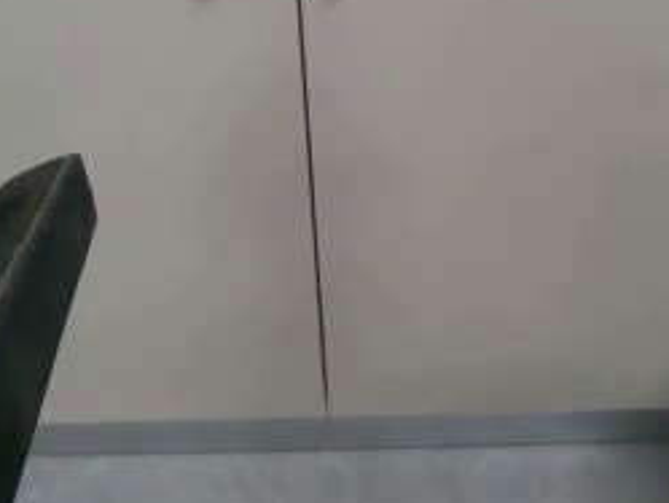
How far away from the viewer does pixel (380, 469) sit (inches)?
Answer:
approx. 34.7 inches
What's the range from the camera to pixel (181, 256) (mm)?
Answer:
approx. 694 millimeters
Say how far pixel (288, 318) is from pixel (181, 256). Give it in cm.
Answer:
approx. 10.5 centimeters
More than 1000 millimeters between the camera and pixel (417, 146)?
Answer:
no
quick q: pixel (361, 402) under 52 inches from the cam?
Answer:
yes
